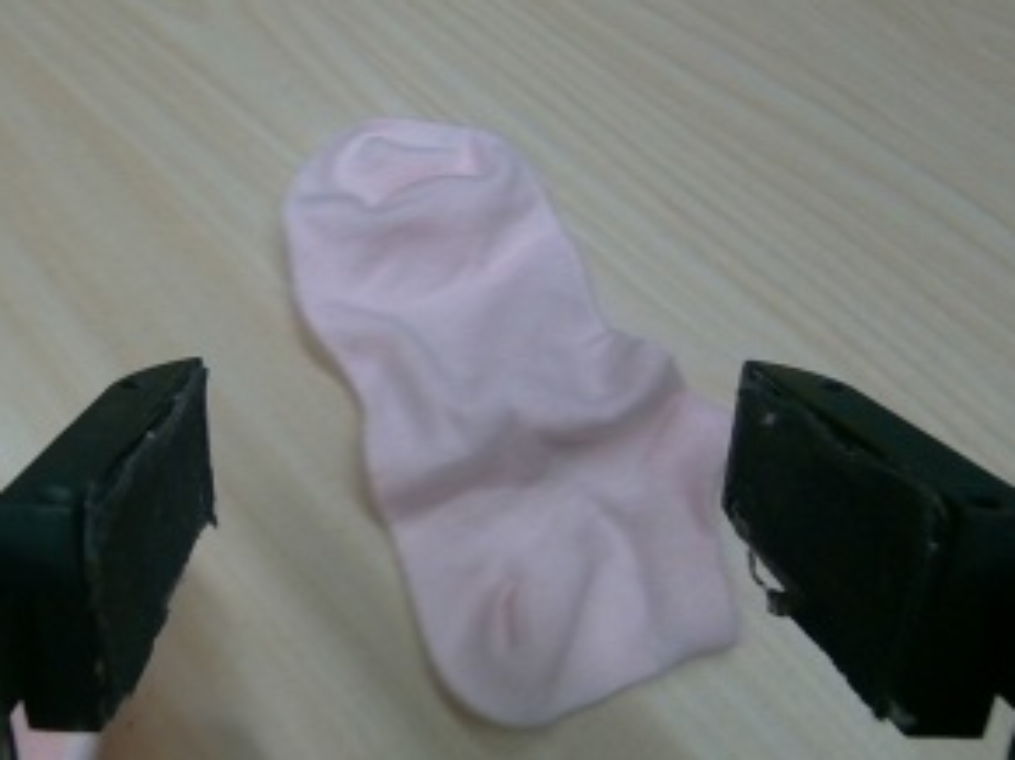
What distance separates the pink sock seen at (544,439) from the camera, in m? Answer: 0.193 m
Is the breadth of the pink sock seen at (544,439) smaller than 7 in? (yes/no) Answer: Yes
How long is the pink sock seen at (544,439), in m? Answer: 0.161 m
